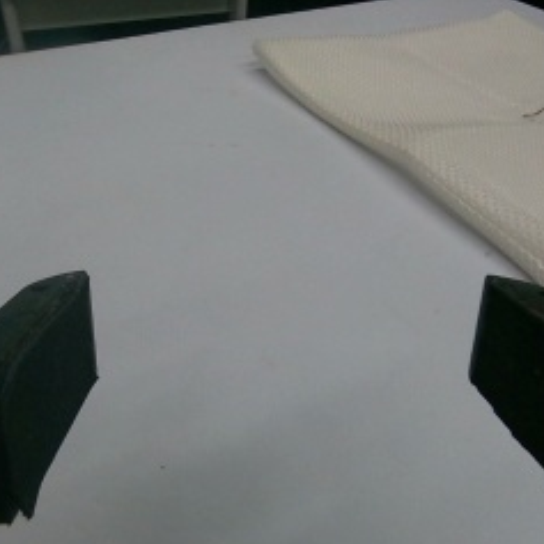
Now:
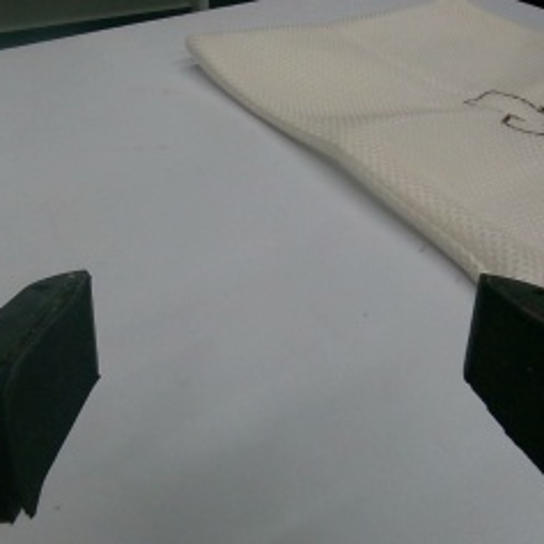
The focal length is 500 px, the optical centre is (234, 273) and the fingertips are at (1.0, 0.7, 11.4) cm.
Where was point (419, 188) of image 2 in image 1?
[486, 195]
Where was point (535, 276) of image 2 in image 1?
out of view
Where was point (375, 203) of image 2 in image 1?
[441, 208]
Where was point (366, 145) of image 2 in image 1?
[433, 153]
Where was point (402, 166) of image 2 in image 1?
[469, 174]
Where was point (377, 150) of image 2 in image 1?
[444, 158]
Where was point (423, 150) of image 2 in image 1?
[487, 160]
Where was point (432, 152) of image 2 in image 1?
[496, 162]
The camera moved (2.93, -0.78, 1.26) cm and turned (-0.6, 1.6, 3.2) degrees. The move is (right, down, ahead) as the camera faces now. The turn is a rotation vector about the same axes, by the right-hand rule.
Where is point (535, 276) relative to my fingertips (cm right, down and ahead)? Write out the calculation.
Match in image 1: out of view, so can't triangulate
Depth by eye ≈ 21.2 cm
Right of the camera = (x - centre x) * depth / focal length = (535 - 234) * 21.2 / 500 = 12.8 cm
Down from the camera = (y - centre y) * depth / focal length = (276 - 273) * 21.2 / 500 = 0.1 cm
Offset = (right, down, depth) - fingertips = (12.8, 0.1, 21.2) - (1.0, 0.7, 11.4) = (11.8, -0.6, 9.8) cm
Would closing now pinch that exact spot? no
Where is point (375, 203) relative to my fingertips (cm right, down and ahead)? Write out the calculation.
Match in image 1: (441, 208)
Lens distortion: small
Corrected for the turn = (441, 208) rotated by (0.6, -1.6, -3.2) degrees = (421, 192)
Shift in x = 421 - 375 = 46 px
Pixels from centre = 421 - 234 = 187 px
Depth = (focal length * move right - pixels from centre * move ahead) / shift = (500 * 2.93 - 187 * 1.26) / 46 = (1465 - 235.62) / 46 = 1229.38 / 46 = 26.7 cm
Right of the camera = (x - centre x) * depth / focal length = (375 - 234) * 26.7 / 500 = 7.5 cm
Down from the camera = (y - centre y) * depth / focal length = (203 - 273) * 26.7 / 500 = -3.7 cm
Offset = (right, down, depth) - fingertips = (7.5, -3.7, 26.7) - (1.0, 0.7, 11.4) = (6.5, -4.4, 15.3) cm
Would closing now pinch that exact spot? no
